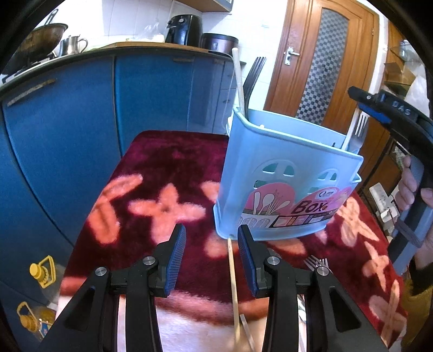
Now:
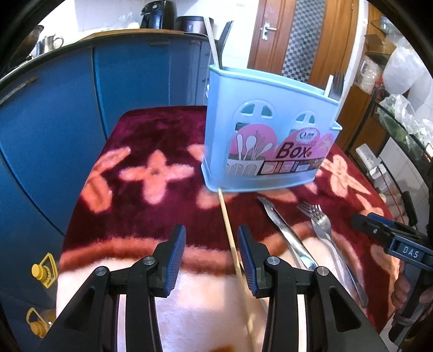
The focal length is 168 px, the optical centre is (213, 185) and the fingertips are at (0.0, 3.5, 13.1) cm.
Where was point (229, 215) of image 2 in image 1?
[236, 267]
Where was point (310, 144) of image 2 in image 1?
[327, 200]
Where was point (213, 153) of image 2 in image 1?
[227, 202]
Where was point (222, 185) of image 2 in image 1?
[232, 233]
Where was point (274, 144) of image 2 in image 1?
[291, 202]
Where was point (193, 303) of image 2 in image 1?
[190, 346]
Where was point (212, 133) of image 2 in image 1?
[229, 184]
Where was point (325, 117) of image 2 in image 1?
[346, 173]
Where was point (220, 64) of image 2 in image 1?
[246, 110]
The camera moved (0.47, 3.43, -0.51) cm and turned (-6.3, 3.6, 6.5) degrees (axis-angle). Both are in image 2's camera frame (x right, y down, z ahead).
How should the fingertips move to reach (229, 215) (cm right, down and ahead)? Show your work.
Match in image 1: (236, 267)
Lens distortion: too large to triangulate
Estimated depth ≈ 18.2 cm
Right of the camera = (x − centre x) × depth / focal length = (229 − 213) × 18.2 / 168 = 1.7 cm
Down from the camera = (y − centre y) × depth / focal length = (215 − 185) × 18.2 / 168 = 3.2 cm
Offset = (right, down, depth) − fingertips = (1.7, 3.2, 18.2) − (0.0, 3.5, 13.1) = (1.7, -0.3, 5.1) cm
Between the fingers? no
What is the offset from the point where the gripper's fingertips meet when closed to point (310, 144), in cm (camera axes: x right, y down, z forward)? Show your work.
Match in image 1: (327, 200)
Lens distortion: too large to triangulate
Estimated depth ≈ 17.5 cm
Right of the camera ≈ 11.8 cm
Down from the camera ≈ -4.9 cm
Offset = (right, down, depth) − fingertips = (11.8, -4.9, 17.5) − (0.0, 3.5, 13.1) = (11.8, -8.4, 4.4) cm
Between the fingers? no
